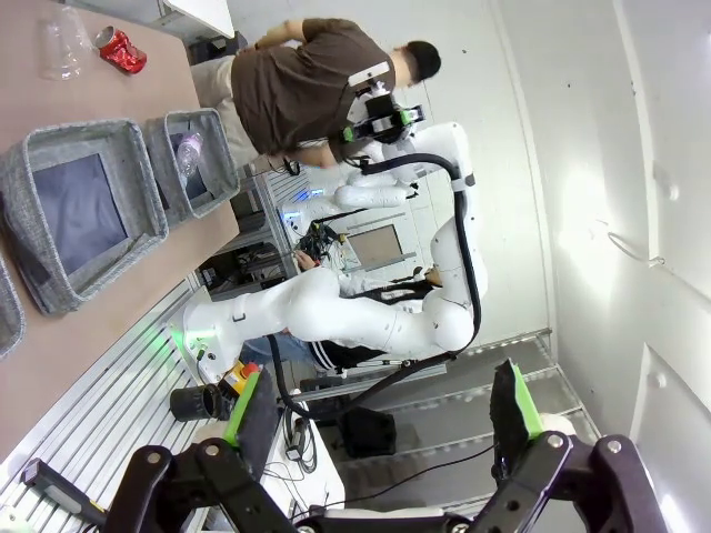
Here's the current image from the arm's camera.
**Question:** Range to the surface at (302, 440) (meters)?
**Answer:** Roughly 1.19 metres.

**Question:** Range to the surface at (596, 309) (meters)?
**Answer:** Roughly 2.68 metres.

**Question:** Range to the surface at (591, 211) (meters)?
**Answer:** Roughly 2.46 metres.

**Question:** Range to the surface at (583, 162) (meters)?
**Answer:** Roughly 2.40 metres.

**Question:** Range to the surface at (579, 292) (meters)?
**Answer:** Roughly 3.00 metres.

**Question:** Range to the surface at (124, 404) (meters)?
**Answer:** Roughly 0.68 metres.

